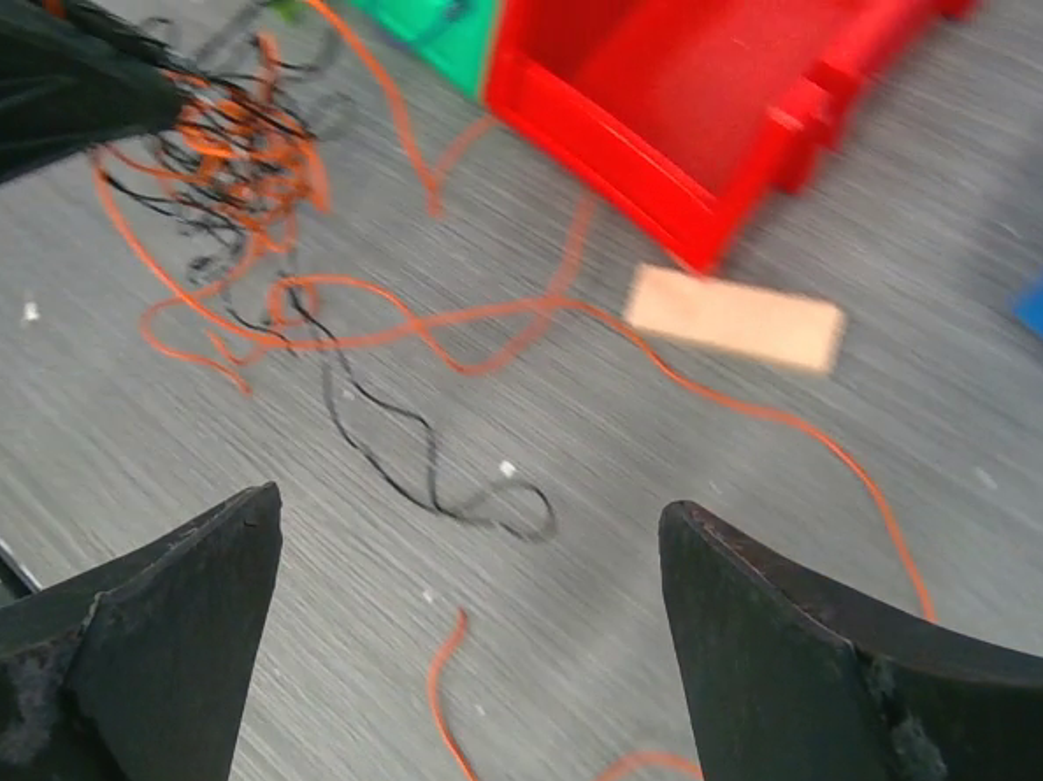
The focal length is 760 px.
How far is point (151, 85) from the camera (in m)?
0.230
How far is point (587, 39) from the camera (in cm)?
31.6
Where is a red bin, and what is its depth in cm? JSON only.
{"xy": [687, 97], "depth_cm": 31.3}
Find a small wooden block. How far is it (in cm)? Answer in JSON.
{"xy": [759, 323], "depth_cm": 27.9}
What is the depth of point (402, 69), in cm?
35.8
